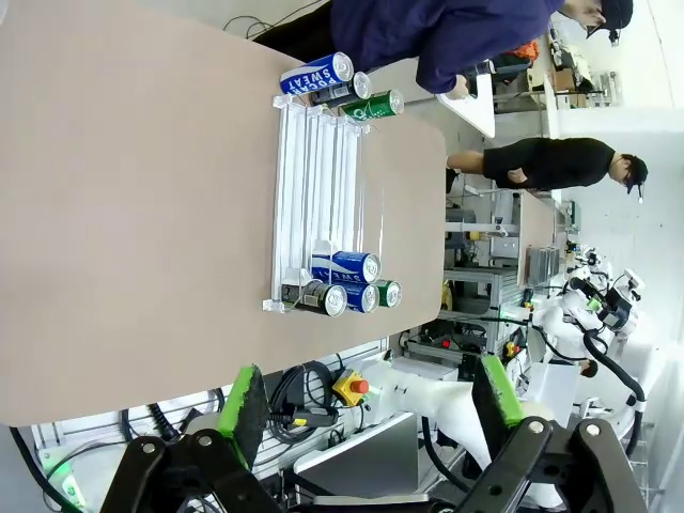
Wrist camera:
farthest of the spot at x=618, y=103 and the spot at x=381, y=492:
spot at x=618, y=103
the spot at x=373, y=291 z-depth (centimetres):
67.3
the spot at x=124, y=188 depth estimate (centimetres):
46.3
measured depth of the spot at x=236, y=17 (centimetres):
150.1
